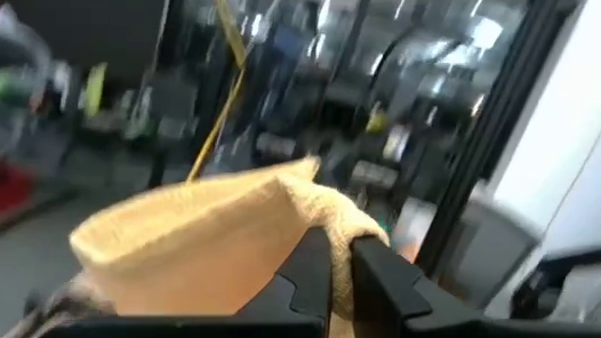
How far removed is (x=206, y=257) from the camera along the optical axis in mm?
131

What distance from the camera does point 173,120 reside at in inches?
115.08

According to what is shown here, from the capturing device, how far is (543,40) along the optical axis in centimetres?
63.4

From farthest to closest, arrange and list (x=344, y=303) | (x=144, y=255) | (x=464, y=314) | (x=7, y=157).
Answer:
(x=7, y=157) → (x=144, y=255) → (x=344, y=303) → (x=464, y=314)

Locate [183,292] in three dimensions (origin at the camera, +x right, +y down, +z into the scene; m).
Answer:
(-0.043, 0.045, 0.132)

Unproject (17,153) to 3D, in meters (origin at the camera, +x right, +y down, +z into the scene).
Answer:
(-2.223, -0.121, 2.847)

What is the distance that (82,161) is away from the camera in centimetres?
291.5

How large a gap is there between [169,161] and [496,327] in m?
3.109

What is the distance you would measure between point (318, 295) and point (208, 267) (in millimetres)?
77

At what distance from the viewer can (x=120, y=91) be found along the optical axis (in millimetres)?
2842

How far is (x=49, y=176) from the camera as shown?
114.28 inches

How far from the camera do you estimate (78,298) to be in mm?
851

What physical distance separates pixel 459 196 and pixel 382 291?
27.77 inches

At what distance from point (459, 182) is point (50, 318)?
35.88 inches

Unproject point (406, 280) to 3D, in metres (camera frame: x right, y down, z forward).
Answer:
(0.020, 0.021, 0.070)

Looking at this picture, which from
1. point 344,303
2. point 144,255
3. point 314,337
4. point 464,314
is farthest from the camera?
point 144,255

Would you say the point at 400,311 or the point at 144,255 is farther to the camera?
the point at 144,255

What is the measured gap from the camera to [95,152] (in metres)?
2.914

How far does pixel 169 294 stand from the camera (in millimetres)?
132

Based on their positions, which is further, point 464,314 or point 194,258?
point 194,258

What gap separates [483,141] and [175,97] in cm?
262.2

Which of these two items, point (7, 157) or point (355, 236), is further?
point (7, 157)

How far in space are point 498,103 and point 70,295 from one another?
100.5 centimetres
